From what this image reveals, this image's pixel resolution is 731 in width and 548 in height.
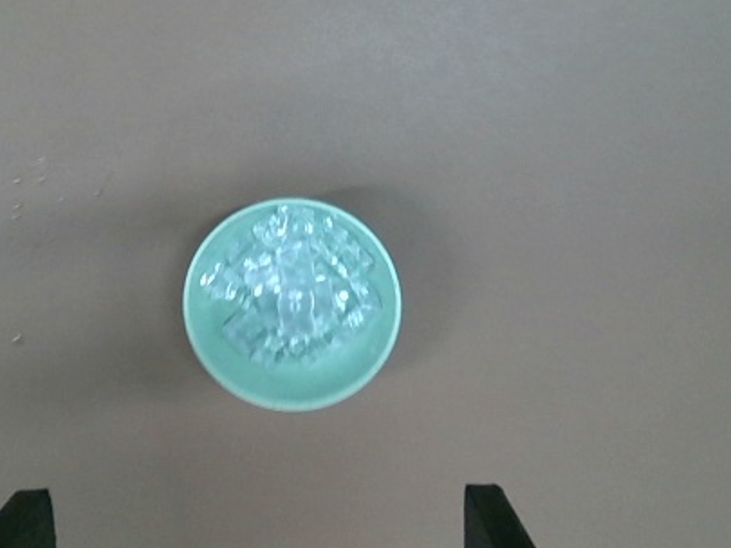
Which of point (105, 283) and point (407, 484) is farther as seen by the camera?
point (407, 484)

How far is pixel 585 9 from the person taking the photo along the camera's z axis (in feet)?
1.472

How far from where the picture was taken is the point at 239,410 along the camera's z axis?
1.637ft

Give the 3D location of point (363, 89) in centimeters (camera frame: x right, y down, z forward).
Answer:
(-0.2, -12.1, 45.3)

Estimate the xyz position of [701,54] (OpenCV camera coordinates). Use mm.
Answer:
(214, -141, 459)

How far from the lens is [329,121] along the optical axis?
45.6cm

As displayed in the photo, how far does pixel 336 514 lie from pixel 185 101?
0.316 meters

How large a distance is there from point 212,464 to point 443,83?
0.313 meters

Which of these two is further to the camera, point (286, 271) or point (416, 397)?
point (416, 397)

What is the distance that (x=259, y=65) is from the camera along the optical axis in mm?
445

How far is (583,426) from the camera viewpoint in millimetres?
515

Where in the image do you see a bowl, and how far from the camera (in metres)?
[213,345], 0.449 metres

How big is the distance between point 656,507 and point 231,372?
32.7 cm

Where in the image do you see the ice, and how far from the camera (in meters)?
(293, 282), 0.454 meters

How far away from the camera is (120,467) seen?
1.654 ft

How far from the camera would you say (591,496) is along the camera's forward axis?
528 mm

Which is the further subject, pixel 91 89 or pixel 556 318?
pixel 556 318

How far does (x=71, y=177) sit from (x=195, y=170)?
0.280ft

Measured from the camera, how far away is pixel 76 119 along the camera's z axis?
0.446m
